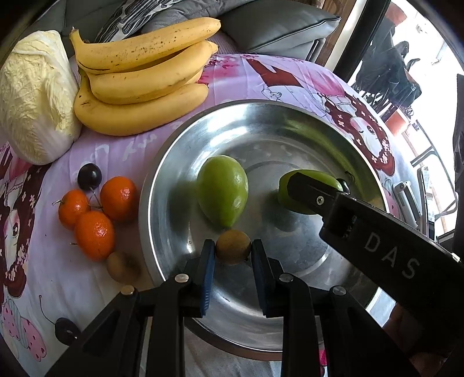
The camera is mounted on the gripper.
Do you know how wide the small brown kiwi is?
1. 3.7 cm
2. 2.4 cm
2
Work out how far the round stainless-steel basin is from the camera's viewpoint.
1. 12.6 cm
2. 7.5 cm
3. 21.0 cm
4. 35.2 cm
1
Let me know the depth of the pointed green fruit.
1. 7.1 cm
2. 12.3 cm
2
